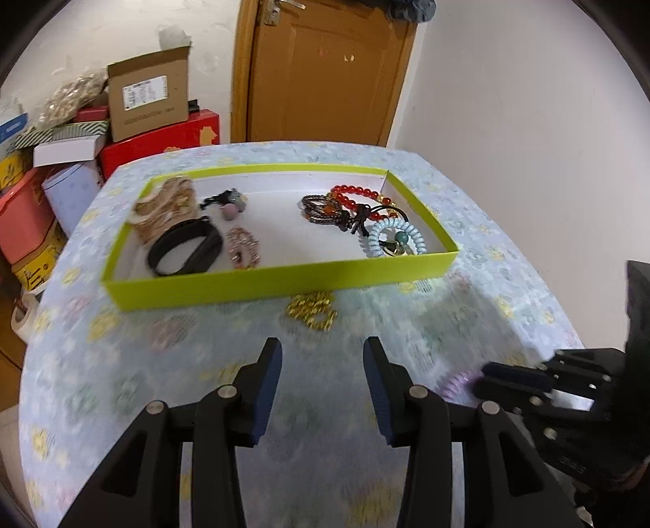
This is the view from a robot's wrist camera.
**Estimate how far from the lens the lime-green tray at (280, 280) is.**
About 15.6cm

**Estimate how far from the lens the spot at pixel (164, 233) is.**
About 17.6cm

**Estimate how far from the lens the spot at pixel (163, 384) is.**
About 11.6cm

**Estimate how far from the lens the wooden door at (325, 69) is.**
About 75.6cm

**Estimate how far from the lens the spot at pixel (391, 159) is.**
About 40.1cm

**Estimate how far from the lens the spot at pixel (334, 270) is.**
About 16.3cm

